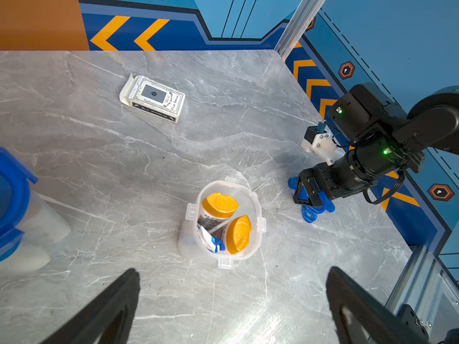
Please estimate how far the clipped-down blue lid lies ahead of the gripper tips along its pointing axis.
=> 0.060 metres
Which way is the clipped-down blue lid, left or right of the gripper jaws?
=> left
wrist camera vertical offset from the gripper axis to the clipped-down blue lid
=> up: 0.019 metres
